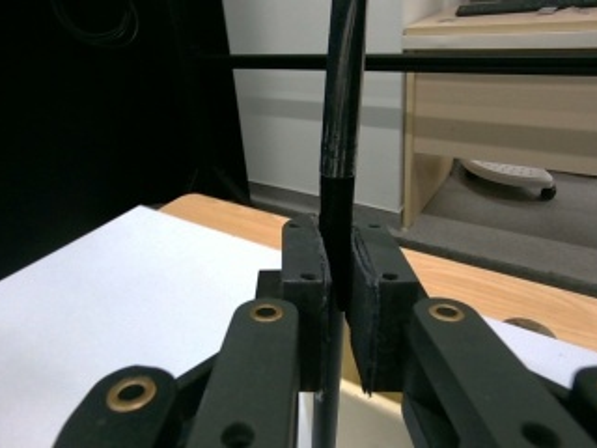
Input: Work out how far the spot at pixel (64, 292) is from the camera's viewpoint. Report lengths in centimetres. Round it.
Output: 46
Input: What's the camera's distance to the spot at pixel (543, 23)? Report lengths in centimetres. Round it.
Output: 103
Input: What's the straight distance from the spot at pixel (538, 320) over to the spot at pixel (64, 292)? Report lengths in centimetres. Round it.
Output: 50
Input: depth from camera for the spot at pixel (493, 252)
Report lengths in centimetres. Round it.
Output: 143
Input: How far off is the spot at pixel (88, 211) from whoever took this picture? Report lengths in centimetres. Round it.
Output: 124
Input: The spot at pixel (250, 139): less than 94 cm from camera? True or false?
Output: False.
